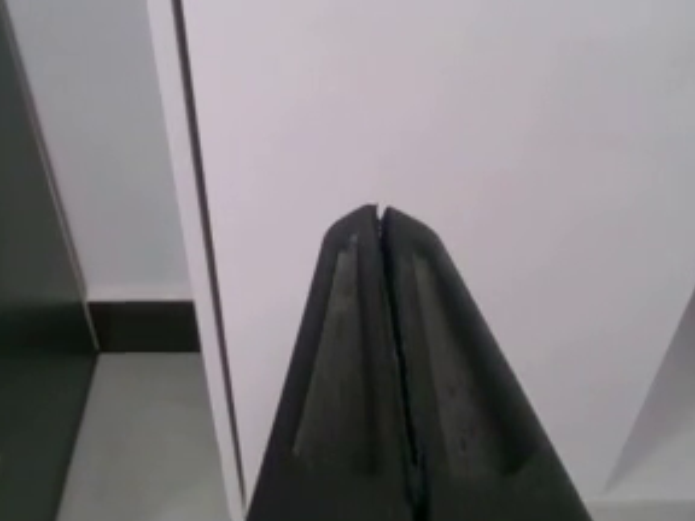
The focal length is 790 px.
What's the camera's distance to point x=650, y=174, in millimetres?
about 354 millimetres
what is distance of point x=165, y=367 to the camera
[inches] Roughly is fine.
about 31 inches
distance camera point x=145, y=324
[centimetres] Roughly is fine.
about 78 centimetres
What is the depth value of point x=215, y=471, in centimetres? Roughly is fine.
about 71 centimetres
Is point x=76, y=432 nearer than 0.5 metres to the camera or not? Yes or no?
no
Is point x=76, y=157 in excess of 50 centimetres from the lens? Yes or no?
yes
